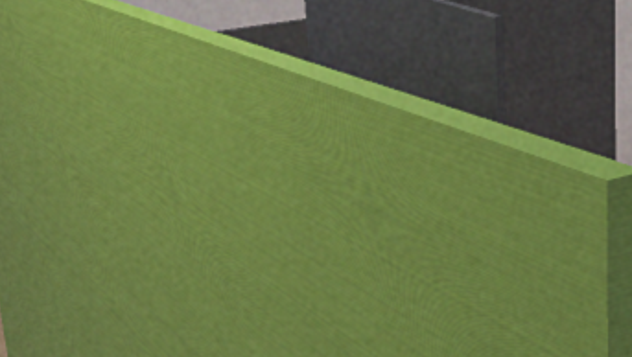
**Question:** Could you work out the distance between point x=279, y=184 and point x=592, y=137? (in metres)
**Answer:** 1.49 metres

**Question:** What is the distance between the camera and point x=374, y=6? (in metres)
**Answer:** 1.27 metres

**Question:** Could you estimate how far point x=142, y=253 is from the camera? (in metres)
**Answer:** 1.06 metres

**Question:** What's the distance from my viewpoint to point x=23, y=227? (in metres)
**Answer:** 1.49 metres

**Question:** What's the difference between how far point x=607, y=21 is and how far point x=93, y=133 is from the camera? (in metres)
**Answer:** 0.98 metres

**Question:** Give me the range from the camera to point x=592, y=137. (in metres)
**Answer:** 2.15 metres

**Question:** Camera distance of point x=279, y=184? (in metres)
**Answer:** 0.76 metres

